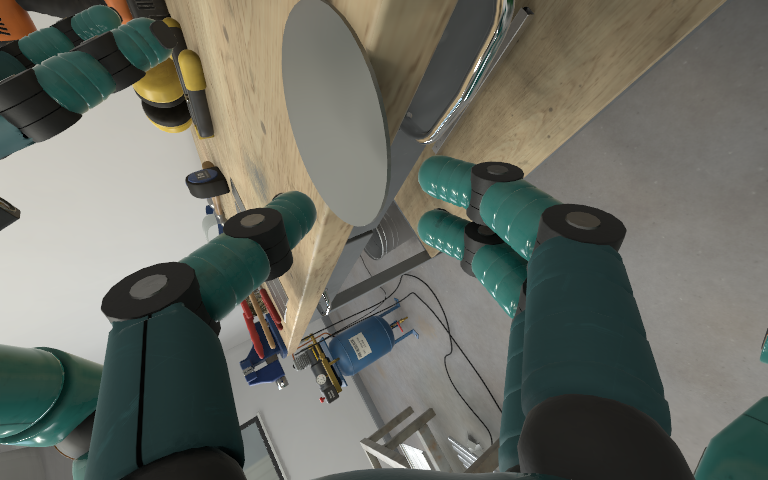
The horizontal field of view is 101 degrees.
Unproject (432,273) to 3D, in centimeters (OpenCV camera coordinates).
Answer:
(27.5, 19.0, 181.7)

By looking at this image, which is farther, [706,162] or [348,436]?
[348,436]

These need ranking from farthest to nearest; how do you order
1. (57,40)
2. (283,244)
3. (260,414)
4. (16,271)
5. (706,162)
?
(260,414)
(16,271)
(706,162)
(57,40)
(283,244)

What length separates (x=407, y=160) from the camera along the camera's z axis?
1.181ft

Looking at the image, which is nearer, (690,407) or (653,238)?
(653,238)

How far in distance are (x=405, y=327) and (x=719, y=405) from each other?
171.3 centimetres

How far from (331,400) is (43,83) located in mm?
2002

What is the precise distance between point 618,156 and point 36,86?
3.494 ft

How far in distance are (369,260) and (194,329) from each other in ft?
7.970

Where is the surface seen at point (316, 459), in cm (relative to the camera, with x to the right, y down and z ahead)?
(-76.9, 249.9, 364.9)

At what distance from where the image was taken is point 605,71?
0.604 meters

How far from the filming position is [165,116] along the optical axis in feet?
1.898

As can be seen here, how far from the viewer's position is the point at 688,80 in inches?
27.28

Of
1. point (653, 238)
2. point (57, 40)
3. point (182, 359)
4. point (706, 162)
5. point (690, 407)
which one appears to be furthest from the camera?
point (690, 407)

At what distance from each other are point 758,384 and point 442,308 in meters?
1.219

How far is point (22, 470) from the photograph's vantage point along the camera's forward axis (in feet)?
9.103

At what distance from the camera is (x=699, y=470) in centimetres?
36.8

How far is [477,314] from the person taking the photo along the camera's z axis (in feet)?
5.291

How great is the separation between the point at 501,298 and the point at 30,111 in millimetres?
182

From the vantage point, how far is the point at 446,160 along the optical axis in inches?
4.40

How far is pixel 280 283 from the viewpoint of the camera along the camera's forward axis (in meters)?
0.529

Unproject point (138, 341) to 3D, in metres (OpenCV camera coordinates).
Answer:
(-0.048, 0.020, 0.063)

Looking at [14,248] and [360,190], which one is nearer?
[360,190]
